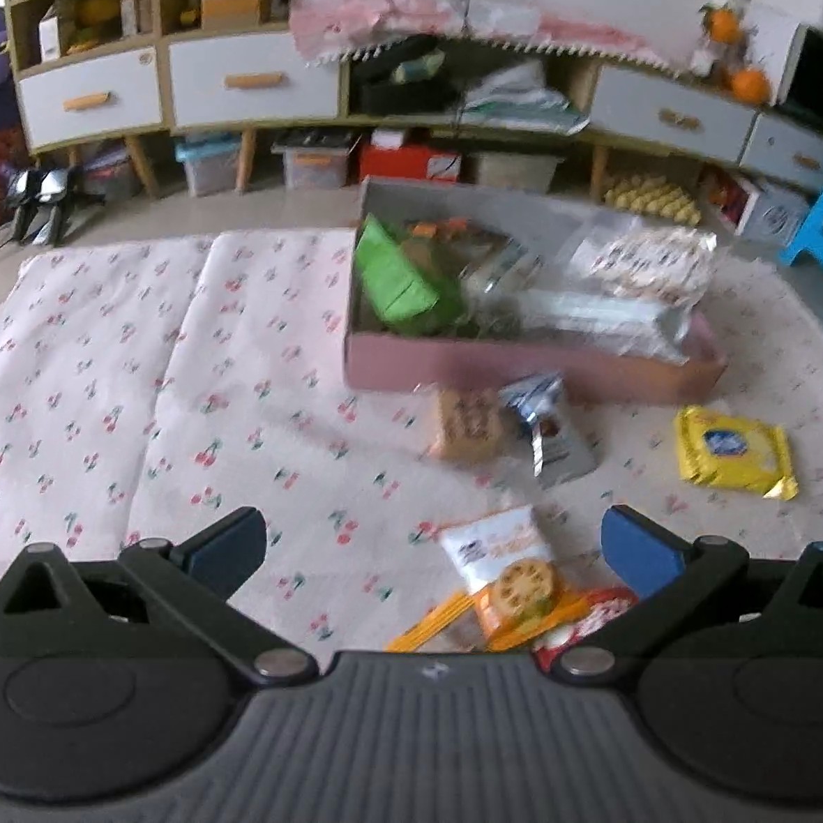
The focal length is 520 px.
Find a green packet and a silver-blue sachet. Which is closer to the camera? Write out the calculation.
Green packet: at (400, 280), depth ≈ 23.9 cm
Silver-blue sachet: at (547, 429), depth ≈ 28.6 cm
Comparison: 23.9 < 28.6
Answer: green packet
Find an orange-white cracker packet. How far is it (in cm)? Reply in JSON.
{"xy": [508, 576], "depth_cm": 21.9}
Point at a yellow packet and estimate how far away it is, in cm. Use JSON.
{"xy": [735, 454], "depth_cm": 28.4}
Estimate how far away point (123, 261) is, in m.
0.371
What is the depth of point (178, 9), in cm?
76.6
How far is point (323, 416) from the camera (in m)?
0.290
